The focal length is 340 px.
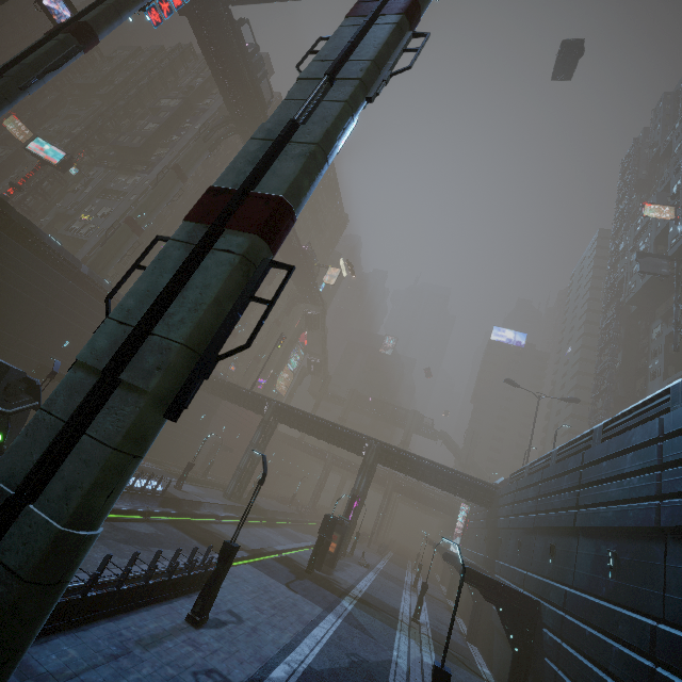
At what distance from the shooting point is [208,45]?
120 ft

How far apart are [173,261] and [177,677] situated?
407 inches

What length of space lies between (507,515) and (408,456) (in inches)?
446

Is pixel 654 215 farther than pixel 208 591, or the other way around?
pixel 654 215

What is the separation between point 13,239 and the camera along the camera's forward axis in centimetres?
2581

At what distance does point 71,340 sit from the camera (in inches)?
1236

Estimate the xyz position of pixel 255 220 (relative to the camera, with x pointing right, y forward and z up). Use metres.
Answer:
(-1.72, 6.84, 2.43)

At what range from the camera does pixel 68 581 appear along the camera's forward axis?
4.77 meters

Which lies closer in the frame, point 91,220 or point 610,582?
point 610,582

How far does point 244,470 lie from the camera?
39688 millimetres

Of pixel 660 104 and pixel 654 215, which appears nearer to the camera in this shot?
pixel 654 215

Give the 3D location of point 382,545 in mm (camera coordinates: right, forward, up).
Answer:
(7046, 58562, -35046)

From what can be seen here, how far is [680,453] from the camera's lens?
9.94 m

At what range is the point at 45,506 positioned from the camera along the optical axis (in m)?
4.85

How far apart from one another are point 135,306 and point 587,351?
80814 millimetres

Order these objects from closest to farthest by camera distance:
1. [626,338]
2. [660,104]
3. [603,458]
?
1. [603,458]
2. [626,338]
3. [660,104]

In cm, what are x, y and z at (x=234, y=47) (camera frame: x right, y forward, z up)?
(-1144, 3678, 3167)

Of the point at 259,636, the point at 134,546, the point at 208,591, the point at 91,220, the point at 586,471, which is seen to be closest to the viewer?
the point at 208,591

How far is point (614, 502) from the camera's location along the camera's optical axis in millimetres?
12688

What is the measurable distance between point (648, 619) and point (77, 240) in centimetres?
5622

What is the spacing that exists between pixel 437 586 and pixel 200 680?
48.7 m

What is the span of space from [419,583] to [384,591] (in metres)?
17.4

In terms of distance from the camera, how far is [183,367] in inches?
225
